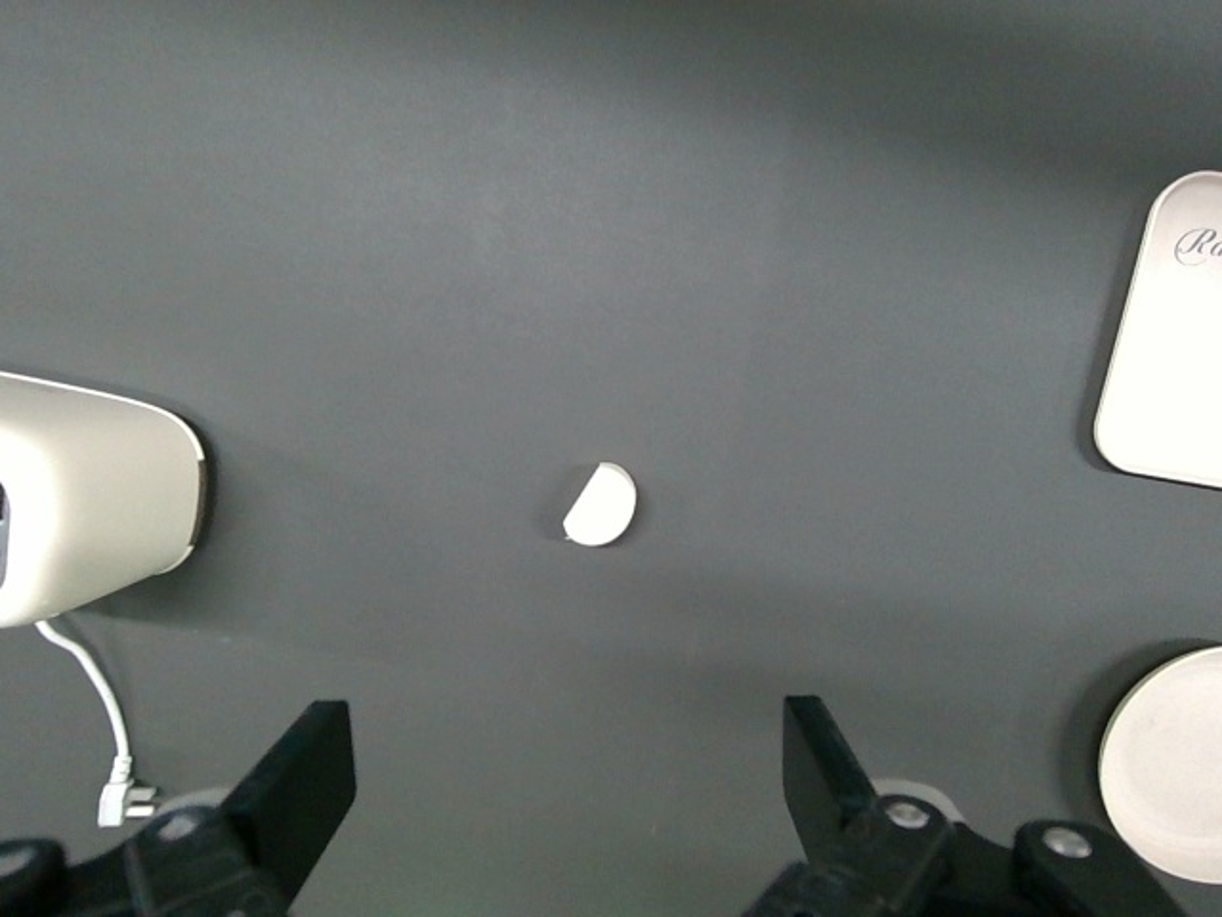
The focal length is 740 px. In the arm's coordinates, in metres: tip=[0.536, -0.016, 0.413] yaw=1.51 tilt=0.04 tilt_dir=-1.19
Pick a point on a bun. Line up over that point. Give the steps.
Bun: pixel (600, 509)
Spot straight below the gripper: (624, 493)
Gap right in the picture: about -0.017 m
Gap up in the picture: about -0.010 m
Picture right, in the arm's axes = (cos(yaw), sin(yaw)) = (cos(1.51), sin(1.51)) = (0.061, 0.998)
Picture up, in the arm's axes = (-sin(yaw), cos(yaw)) = (-0.998, 0.061)
Move = gap right * picture right + gap up * picture up = -0.017 * (0.061, 0.998) + (-0.010) * (-0.998, 0.061) = (0.009, -0.018) m
New position = tip + move = (0.536, -0.016) + (0.009, -0.018) = (0.545, -0.034) m
Distance to move = sqrt(0.009^2 + (-0.018)^2) = 0.02012 m
Lined up already (within 0.02 m)? 0.02012 >= 0.02, so no
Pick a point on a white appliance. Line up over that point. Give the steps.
White appliance: pixel (86, 497)
Spot straight below the gripper: (624, 493)
Gap right in the picture: about -0.328 m
Gap up in the picture: about 0.019 m
Picture right, in the arm's axes = (cos(yaw), sin(yaw)) = (cos(1.51), sin(1.51)) = (0.061, 0.998)
Picture up, in the arm's axes = (-sin(yaw), cos(yaw)) = (-0.998, 0.061)
Move = gap right * picture right + gap up * picture up = -0.328 * (0.061, 0.998) + 0.019 * (-0.998, 0.061) = (-0.039, -0.326) m
New position = tip + move = (0.536, -0.016) + (-0.039, -0.326) = (0.497, -0.342) m
Distance to move = sqrt((-0.039)^2 + (-0.326)^2) = 0.328 m
Lined up already (within 0.02 m)? 0.328 >= 0.02, so no
